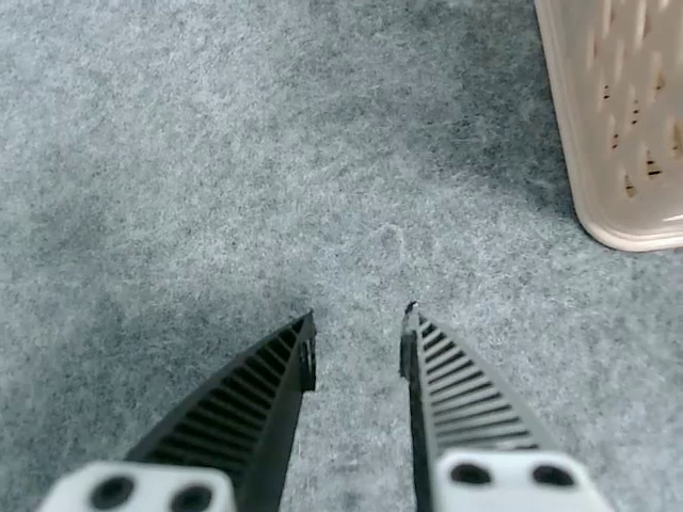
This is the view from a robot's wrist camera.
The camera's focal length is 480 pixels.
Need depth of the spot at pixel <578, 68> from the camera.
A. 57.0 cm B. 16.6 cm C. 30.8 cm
B.
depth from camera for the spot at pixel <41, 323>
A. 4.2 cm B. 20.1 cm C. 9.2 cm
B.
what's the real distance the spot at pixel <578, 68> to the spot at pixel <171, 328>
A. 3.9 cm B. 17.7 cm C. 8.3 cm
B.
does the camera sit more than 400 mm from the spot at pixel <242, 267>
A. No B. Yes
A.
